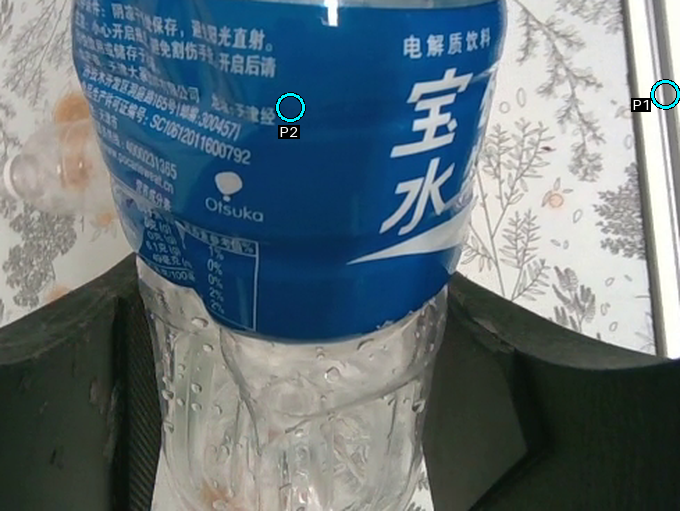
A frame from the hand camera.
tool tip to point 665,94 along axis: 15.6 cm
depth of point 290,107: 5.7 cm
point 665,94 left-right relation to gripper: Right
